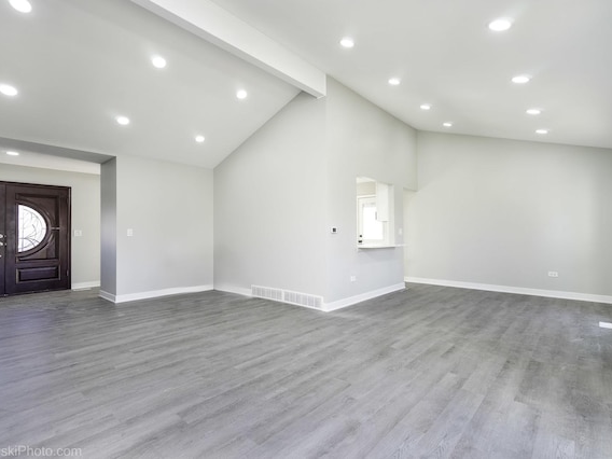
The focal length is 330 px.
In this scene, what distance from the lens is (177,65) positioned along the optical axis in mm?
4120

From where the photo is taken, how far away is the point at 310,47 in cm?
411

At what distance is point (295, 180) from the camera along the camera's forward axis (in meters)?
5.41

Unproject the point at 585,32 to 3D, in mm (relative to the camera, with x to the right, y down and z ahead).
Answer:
(2119, -1496, 2647)

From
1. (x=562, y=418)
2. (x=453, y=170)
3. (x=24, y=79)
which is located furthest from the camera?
(x=453, y=170)

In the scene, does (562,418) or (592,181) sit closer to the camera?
(562,418)

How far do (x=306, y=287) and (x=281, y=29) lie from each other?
3.51 metres

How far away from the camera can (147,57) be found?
12.8 ft

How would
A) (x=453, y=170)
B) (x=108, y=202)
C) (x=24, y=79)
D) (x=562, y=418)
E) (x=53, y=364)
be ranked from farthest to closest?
(x=453, y=170)
(x=108, y=202)
(x=24, y=79)
(x=53, y=364)
(x=562, y=418)

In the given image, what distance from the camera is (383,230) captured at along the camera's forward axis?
686cm

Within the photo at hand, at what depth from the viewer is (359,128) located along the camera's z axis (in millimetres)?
5720

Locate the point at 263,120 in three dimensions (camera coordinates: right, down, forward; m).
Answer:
(-0.76, -1.92, 5.83)

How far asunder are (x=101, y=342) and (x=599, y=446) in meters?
4.18

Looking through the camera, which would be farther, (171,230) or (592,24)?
(171,230)

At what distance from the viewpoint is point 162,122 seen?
16.9 feet

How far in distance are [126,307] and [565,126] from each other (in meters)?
7.13

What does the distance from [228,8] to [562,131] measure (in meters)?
5.18

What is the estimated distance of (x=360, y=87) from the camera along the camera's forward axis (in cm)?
526

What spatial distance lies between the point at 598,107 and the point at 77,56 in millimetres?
5930

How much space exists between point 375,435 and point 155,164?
5.79 m

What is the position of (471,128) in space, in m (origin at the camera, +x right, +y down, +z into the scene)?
(3.02, -1.85, 6.30)

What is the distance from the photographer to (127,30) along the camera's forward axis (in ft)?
11.5

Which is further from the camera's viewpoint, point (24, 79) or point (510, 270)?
point (510, 270)
